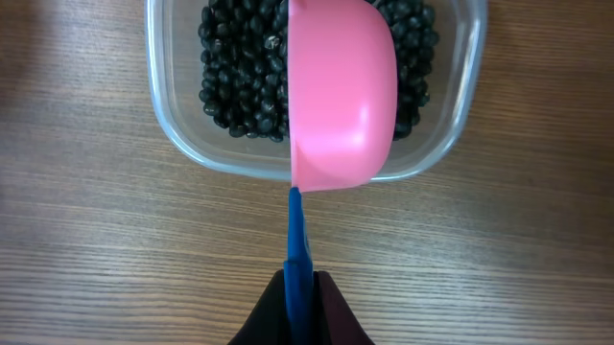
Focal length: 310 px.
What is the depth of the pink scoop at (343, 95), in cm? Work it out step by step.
Actual size ≈ 3.8 cm
Endpoints: (289, 95), (396, 95)
Size in pixels = 396 - 289 = 107 px
Distance from the camera = focal length × actual size / size in pixels = 310 × 3.8 / 107 = 11.0 cm
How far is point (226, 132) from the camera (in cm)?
19.0
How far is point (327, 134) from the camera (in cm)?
10.6
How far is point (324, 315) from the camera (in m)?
0.066
